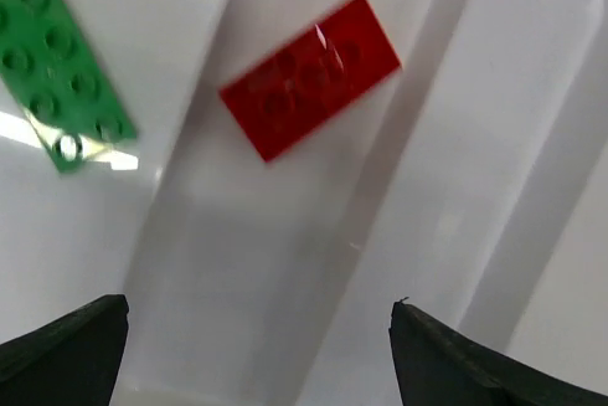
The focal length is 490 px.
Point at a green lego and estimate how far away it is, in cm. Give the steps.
Location: (22, 25)
Endpoints: (10, 90), (88, 47)
Apparent size = sqrt((88 - 10)**2 + (90 - 47)**2) = 89 px
Real size ~ 3.1 cm
Distance = focal length * real size / apparent size = 490 * 3.1 / 89 = 17.1 cm
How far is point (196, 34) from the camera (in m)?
0.184
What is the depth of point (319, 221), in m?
0.210
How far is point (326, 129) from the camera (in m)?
0.202
